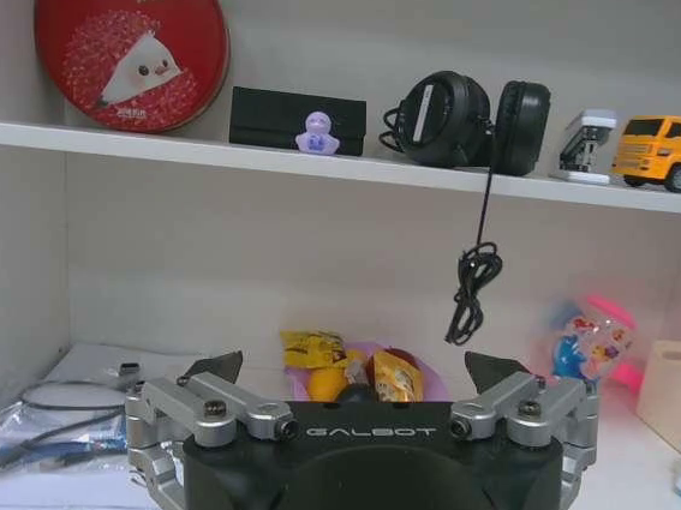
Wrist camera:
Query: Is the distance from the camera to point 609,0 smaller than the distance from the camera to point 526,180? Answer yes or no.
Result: No.
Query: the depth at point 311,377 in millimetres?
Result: 642
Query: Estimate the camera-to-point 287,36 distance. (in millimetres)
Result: 634
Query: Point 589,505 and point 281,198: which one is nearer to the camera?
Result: point 589,505
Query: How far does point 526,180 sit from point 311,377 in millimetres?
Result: 372
